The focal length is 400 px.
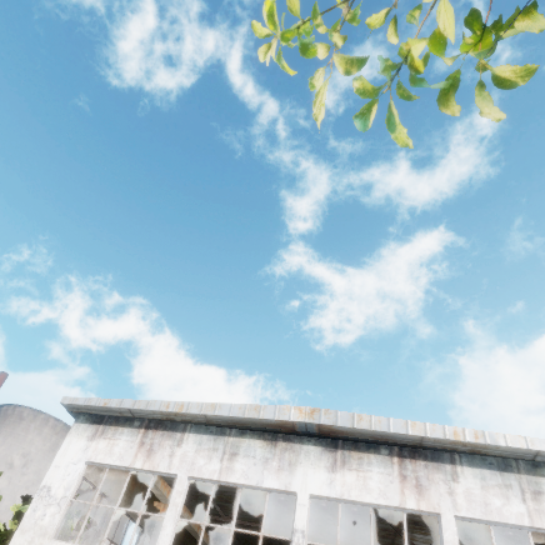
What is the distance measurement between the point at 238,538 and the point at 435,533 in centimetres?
1204

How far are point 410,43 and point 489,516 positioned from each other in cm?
1308

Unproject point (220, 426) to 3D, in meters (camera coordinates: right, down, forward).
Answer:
(-1.97, 5.80, 14.24)

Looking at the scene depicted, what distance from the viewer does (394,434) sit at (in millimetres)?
12615

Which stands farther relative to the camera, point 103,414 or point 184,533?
point 184,533

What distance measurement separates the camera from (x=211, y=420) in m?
14.1

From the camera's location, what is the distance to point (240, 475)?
12.6 meters

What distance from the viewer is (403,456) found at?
41.1ft

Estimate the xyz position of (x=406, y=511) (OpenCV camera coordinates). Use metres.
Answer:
(3.92, 7.11, 11.43)

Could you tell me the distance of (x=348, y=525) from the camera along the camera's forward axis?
63.7 feet

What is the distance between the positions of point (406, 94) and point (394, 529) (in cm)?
1987

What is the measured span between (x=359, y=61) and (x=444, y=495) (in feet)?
42.3

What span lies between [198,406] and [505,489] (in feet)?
32.5

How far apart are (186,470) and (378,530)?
1186cm

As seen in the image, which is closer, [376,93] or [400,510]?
[376,93]

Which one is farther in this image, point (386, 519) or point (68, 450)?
point (386, 519)

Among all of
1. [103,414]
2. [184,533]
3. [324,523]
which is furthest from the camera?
[184,533]

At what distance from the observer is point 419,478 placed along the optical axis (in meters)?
12.0

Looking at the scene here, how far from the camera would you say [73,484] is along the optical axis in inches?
509

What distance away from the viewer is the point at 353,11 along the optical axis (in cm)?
220

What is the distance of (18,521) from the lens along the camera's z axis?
61.7ft

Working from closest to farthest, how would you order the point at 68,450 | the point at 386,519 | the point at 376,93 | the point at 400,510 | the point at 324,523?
the point at 376,93, the point at 400,510, the point at 68,450, the point at 386,519, the point at 324,523

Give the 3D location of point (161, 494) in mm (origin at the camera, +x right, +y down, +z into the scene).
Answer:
(-4592, 9192, 15293)
